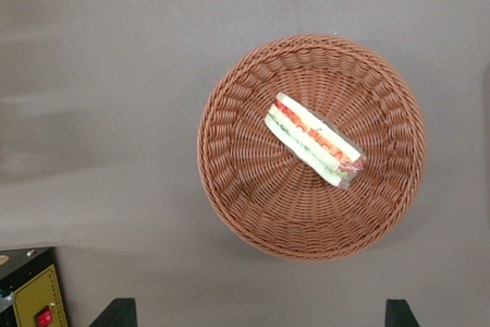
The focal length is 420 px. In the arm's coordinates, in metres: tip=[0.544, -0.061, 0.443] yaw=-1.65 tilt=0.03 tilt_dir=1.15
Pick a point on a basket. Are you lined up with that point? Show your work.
Basket: at (237, 176)
Going straight down, the gripper lands at: (292, 159)
Error right in the picture ≈ -0.077 m
Error up in the picture ≈ -0.022 m
Picture right, in the arm's axes = (cos(yaw), sin(yaw)) = (cos(-1.65), sin(-1.65)) = (-0.079, -0.997)
Picture up, in the arm's axes = (-sin(yaw), cos(yaw)) = (0.997, -0.079)
Move = error right × picture right + error up × picture up = -0.077 × (-0.079, -0.997) + (-0.022) × (0.997, -0.079) = (-0.016, 0.079) m
Goal = tip + move = (0.544, -0.061) + (-0.016, 0.079) = (0.528, 0.018) m
Length of the move = √((-0.016)² + 0.079²) = 0.081 m
Lined up (within 0.02 m)? 0.081 ≥ 0.02, so no
